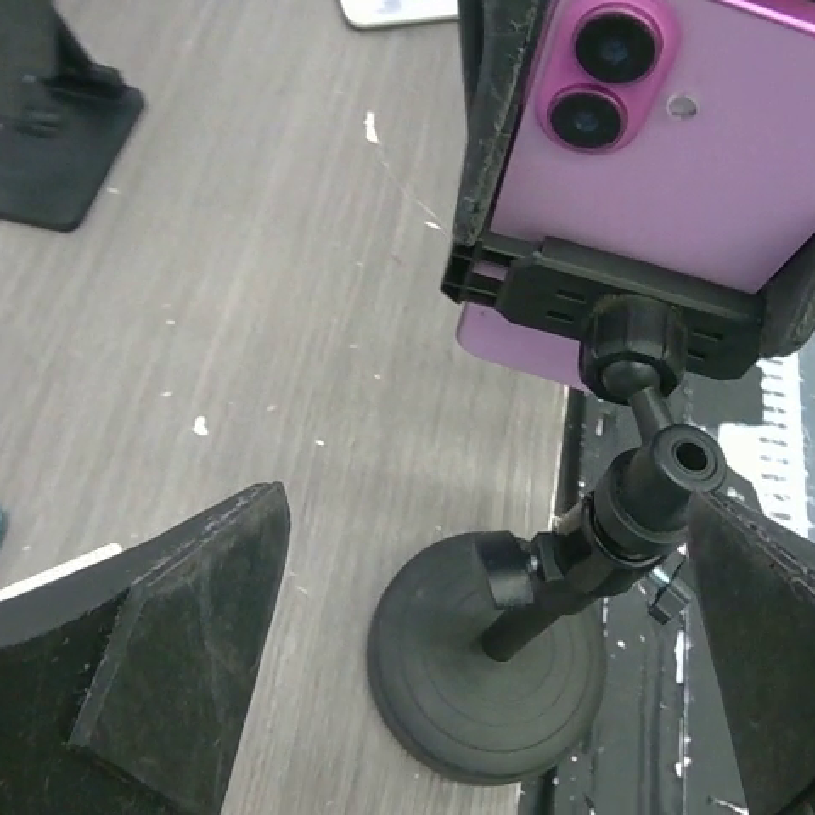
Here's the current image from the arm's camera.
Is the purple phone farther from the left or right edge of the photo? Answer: Left.
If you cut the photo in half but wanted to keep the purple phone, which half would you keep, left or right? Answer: Right.
